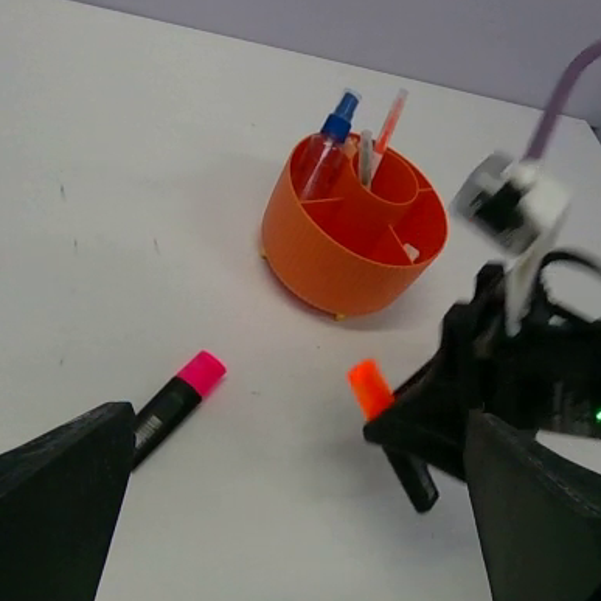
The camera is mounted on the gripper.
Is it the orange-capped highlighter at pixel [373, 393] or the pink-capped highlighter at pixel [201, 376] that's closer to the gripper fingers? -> orange-capped highlighter
